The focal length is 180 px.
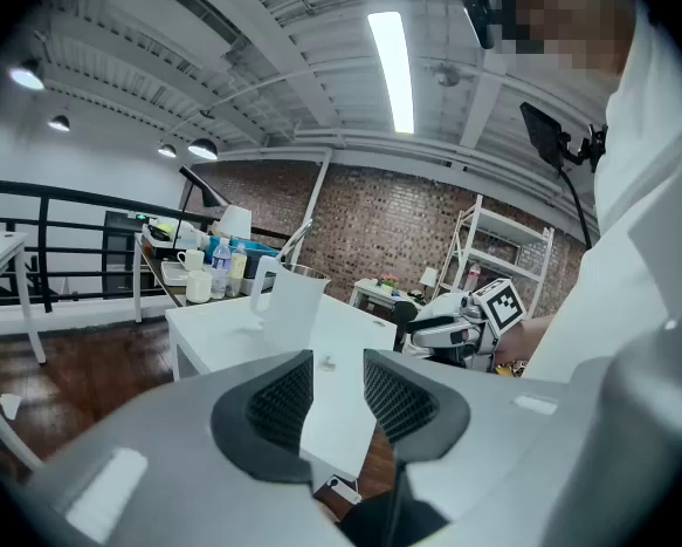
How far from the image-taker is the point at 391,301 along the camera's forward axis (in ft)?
5.67

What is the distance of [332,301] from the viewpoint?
3.328ft

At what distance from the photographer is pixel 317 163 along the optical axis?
2823 millimetres

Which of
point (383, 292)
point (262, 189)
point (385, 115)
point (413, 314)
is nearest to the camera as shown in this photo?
point (413, 314)

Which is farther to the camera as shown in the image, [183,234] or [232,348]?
[183,234]

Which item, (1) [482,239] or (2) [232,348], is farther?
(1) [482,239]

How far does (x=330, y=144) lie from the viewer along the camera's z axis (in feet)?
8.70

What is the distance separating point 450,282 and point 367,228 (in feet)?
4.55

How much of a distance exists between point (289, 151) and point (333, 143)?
1.01 meters

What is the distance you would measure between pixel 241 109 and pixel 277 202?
6.718 feet

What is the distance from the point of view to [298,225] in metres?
2.95

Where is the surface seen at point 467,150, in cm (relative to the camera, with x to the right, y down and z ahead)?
(158.0, -150.0, 163.8)

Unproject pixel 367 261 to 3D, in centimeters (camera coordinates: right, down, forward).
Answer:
(39.3, -17.0, 255.8)

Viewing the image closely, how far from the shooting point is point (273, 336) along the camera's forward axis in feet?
1.52

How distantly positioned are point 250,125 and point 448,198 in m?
3.97

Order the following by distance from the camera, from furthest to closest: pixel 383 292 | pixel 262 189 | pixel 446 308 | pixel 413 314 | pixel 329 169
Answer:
1. pixel 262 189
2. pixel 329 169
3. pixel 383 292
4. pixel 413 314
5. pixel 446 308

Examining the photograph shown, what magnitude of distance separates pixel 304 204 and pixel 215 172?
339.7cm

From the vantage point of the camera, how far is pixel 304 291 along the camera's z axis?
439mm

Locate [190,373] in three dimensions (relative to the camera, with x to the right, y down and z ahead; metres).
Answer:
(-0.461, 0.314, 0.406)

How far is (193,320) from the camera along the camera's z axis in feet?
1.36

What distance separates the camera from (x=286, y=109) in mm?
2155

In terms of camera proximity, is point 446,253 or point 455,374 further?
point 446,253

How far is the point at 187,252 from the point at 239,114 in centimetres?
368.2
